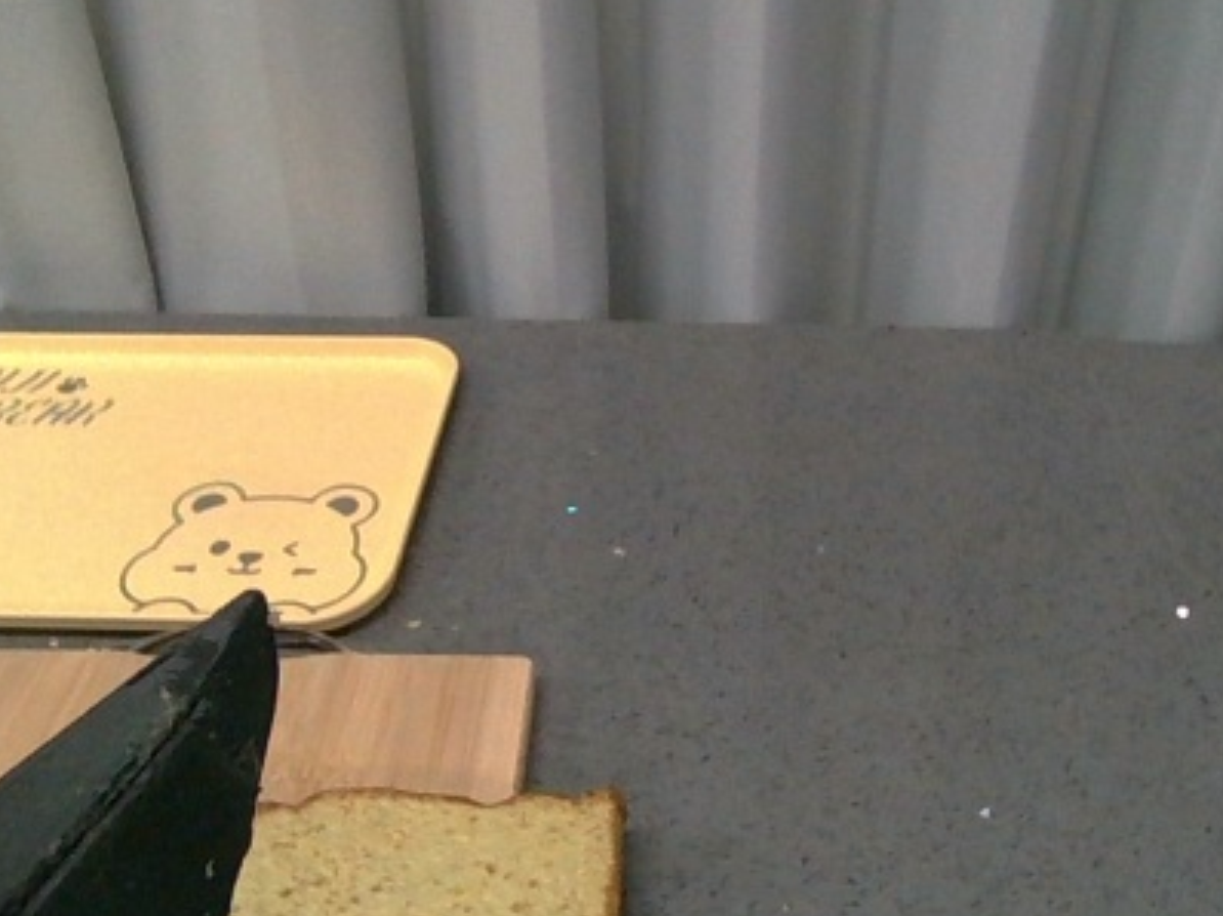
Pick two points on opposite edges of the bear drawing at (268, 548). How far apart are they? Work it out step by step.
True size ≈ 9.6 cm
Edges: (145, 548), (357, 548)
Size in pixels = 357 - 145 = 212 px
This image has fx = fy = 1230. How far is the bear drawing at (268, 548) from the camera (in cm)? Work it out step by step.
Distance = focal length × true size / size in pixels = 1230 × 9.6 / 212 = 55.7 cm
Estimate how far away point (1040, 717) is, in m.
0.460
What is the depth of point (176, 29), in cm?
65.8
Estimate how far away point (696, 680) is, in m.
0.477
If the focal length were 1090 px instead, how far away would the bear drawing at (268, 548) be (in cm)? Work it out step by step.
Distance = focal length × true size / size in pixels = 1090 × 9.6 / 212 = 49.4 cm
